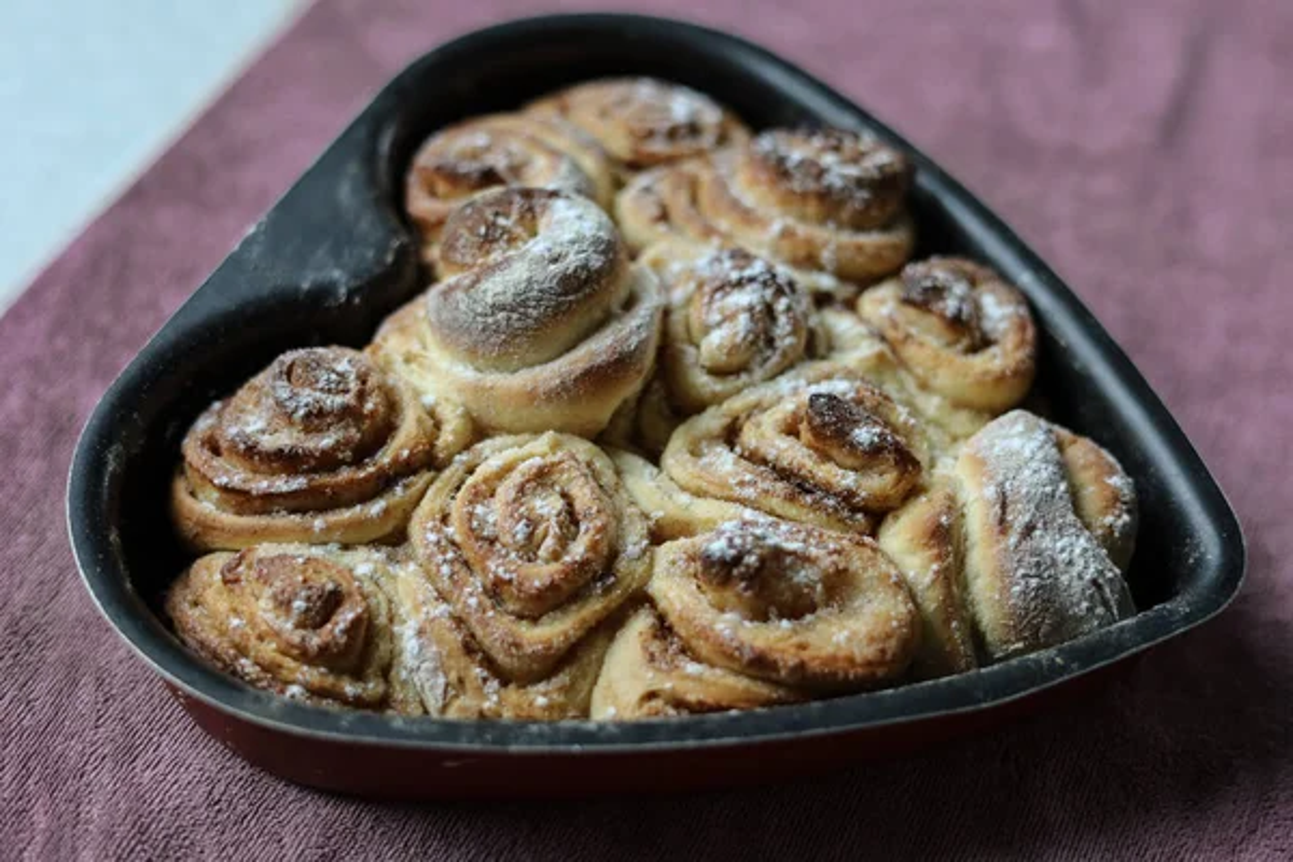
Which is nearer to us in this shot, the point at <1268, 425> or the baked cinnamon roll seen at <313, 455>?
the baked cinnamon roll seen at <313, 455>
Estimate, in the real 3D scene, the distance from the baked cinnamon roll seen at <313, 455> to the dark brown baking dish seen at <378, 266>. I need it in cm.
7.1 cm
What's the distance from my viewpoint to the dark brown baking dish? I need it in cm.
48.7 cm
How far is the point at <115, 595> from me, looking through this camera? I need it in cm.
40.6 cm
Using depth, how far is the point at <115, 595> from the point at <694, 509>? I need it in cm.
11.8 cm
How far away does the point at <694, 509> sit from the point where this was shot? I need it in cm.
43.8 cm
